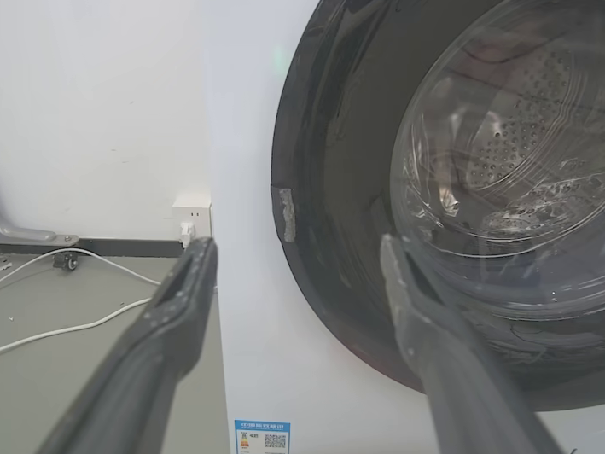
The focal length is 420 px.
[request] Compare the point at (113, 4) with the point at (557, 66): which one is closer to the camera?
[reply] The point at (557, 66).
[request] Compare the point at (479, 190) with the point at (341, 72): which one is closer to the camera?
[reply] The point at (341, 72).
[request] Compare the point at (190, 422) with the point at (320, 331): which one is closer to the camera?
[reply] The point at (320, 331).
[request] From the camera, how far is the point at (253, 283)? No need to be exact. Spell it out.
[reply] Forty-two centimetres.
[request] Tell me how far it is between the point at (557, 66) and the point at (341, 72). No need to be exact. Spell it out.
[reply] Nineteen centimetres.
